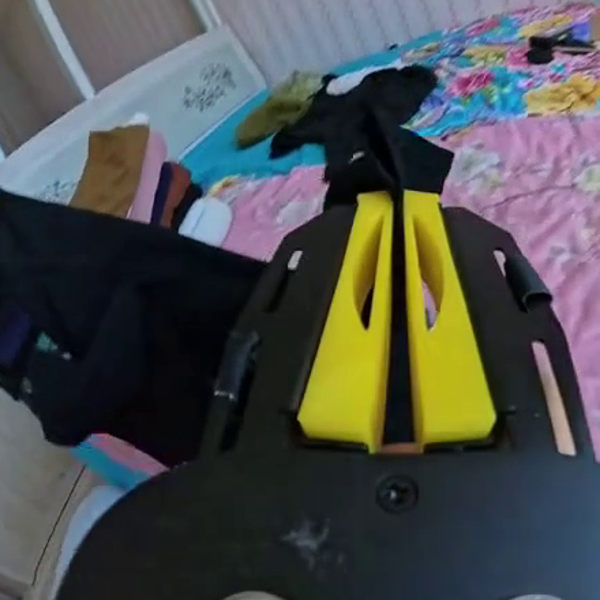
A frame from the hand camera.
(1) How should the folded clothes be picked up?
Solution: Gently, keeping the folds in place.
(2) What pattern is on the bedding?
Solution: It has a floral pattern.
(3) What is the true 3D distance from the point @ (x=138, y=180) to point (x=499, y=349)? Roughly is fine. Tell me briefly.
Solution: Just about 64 cm.
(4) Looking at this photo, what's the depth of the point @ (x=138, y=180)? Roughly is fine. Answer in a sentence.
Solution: The depth is 60 cm.
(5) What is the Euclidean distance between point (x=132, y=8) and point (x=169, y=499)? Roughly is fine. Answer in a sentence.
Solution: My estimate is 194 cm.
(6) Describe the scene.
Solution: A gripper with yellow fingers and a black body is held over a bed in a bedroom. Dark fabric hangs from the gripper, and more clothes lie on the bed, some loose and some folded in a row. The bed has colorful bedding and a pale headboard.
